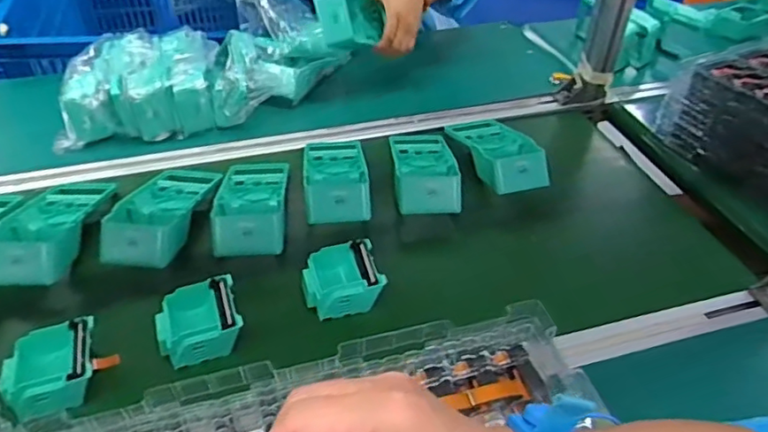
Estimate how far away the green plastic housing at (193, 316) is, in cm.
57.8
